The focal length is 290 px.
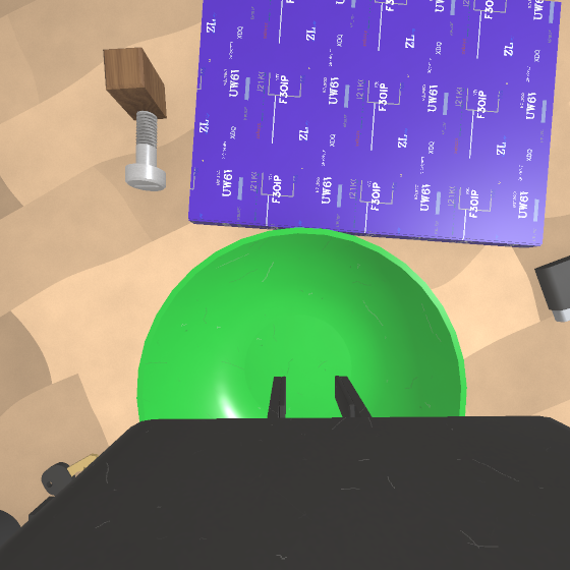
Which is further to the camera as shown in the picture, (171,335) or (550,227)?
(550,227)

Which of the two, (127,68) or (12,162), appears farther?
(12,162)

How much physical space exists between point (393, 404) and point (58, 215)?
24.7 centimetres

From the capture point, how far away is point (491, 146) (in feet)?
0.584

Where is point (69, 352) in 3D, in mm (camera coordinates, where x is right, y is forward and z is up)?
(-143, 189, -45)

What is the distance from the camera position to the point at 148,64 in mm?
163

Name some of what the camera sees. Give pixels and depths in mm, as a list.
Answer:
- bolt (146,157): 172 mm
- bowl (300,334): 186 mm
- key (63,473): 187 mm
- block (134,81): 155 mm
- book (377,117): 177 mm

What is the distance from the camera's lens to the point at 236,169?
0.177 metres

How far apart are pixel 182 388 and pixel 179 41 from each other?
0.729 ft

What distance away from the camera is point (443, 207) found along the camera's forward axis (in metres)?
0.178

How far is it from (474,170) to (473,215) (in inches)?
1.10

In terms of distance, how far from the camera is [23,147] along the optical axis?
0.616 feet

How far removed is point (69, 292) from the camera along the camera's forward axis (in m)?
0.189

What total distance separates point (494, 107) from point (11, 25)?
0.316 meters

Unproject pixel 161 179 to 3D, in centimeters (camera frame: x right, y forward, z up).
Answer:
(-7.6, 17.4, 6.4)

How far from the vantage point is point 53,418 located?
0.622 feet

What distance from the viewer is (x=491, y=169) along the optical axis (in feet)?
0.585

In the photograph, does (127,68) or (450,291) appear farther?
(450,291)
